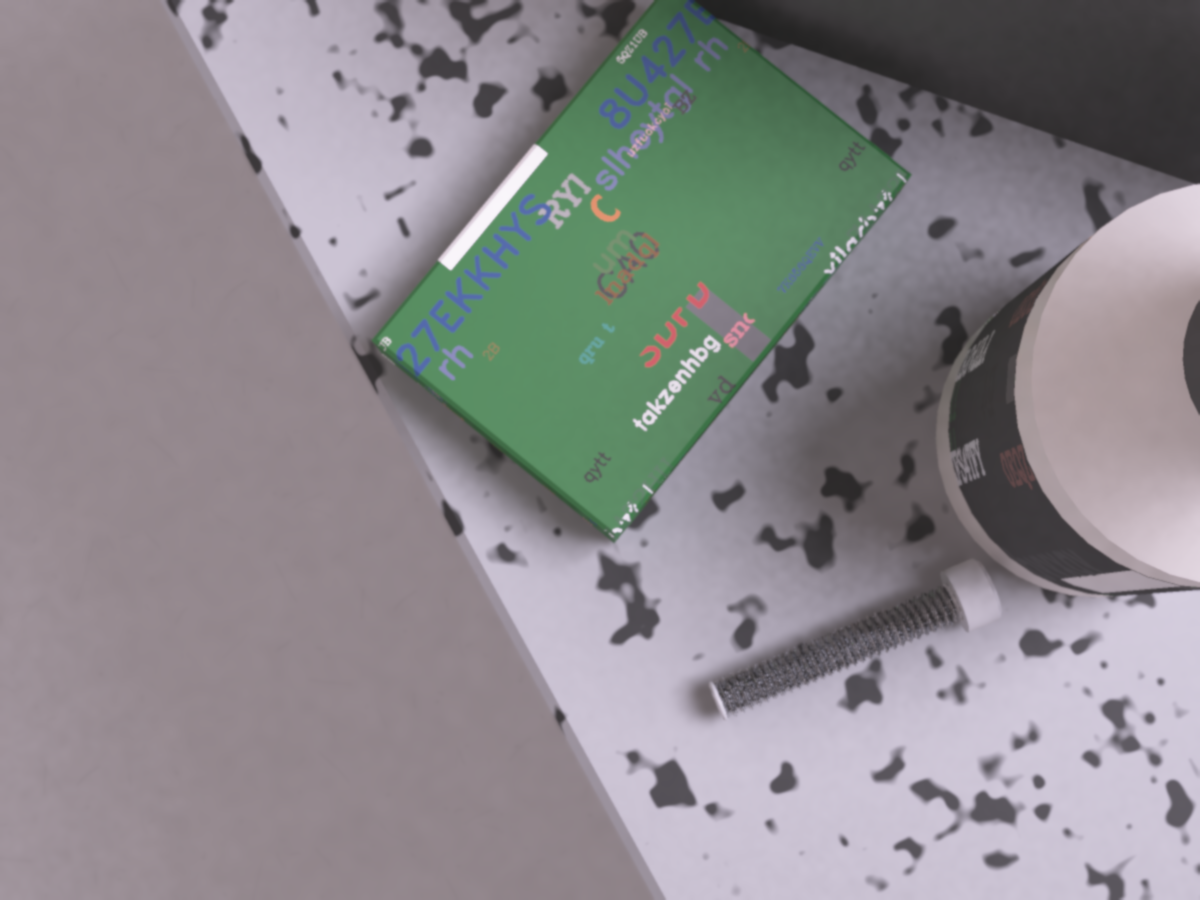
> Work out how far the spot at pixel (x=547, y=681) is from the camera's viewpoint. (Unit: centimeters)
Around 40.3 cm
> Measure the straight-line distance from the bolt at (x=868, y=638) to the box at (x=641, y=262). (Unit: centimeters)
Around 8.1 cm
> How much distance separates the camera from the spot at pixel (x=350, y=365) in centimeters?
Around 115.7 cm
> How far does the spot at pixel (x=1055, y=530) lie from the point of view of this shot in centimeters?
Around 33.9 cm
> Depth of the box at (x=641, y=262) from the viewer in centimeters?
Around 38.7 cm
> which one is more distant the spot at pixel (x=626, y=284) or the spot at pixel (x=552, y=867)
The spot at pixel (x=552, y=867)
